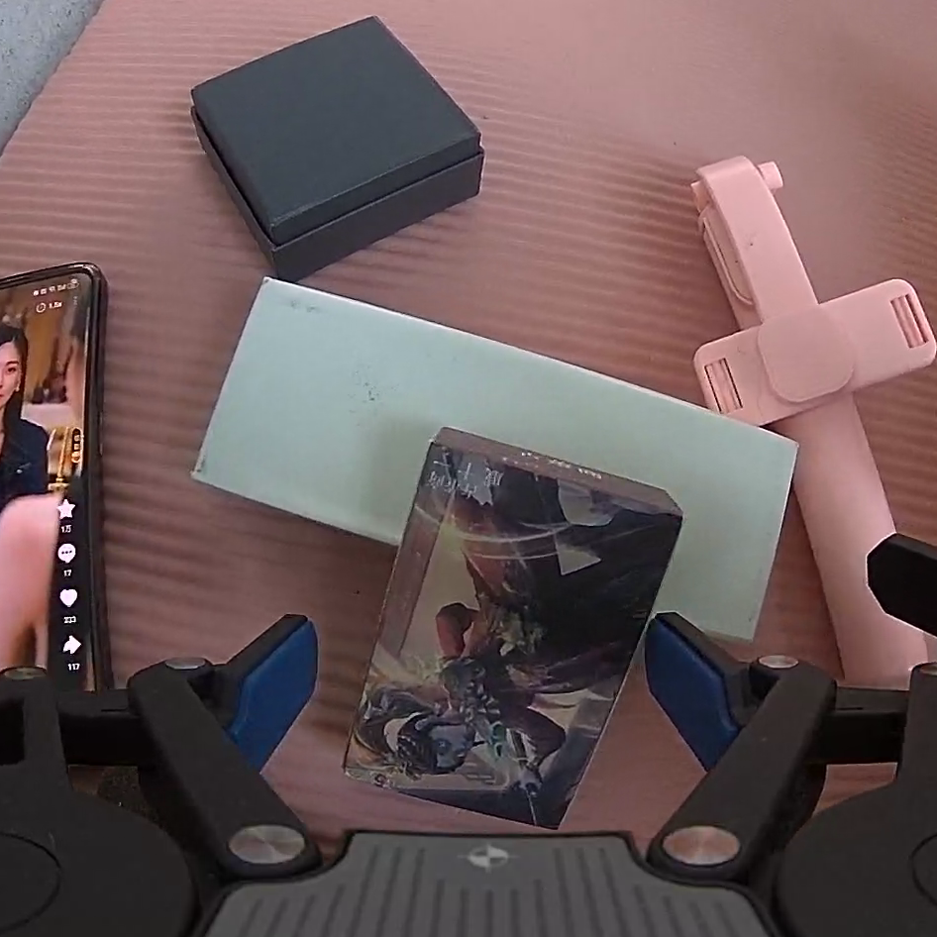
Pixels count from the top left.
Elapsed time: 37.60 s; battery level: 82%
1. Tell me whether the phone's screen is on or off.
The phone's screen is on.
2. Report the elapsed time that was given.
37.60 s
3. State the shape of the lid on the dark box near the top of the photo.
The lid is roughly square.
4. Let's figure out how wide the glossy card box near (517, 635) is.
5.2 centimeters
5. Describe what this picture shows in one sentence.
A gripper with blue-padded jaws faces three boxes, a phone and a pink stick-like device with a clamp, all lying on a ribbed pink surface.
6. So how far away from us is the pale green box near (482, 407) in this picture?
18.1 centimeters
